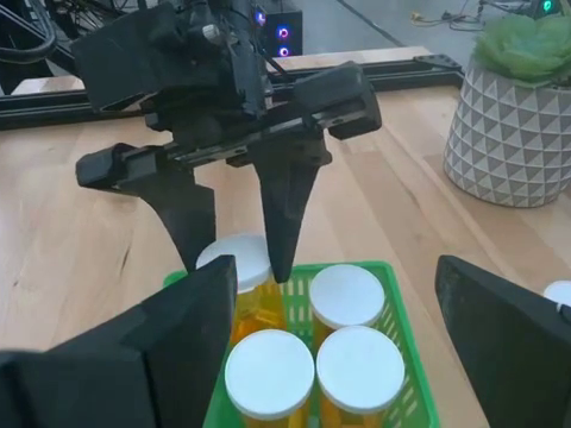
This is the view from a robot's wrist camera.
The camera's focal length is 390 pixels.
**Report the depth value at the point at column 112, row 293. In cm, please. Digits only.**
32.1

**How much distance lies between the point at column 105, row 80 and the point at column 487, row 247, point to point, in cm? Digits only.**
32.6

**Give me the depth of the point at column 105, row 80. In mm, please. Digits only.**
168

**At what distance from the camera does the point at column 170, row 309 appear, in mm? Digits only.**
71

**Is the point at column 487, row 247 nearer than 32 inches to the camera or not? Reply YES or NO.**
YES

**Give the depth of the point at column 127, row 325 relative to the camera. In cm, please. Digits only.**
6.6

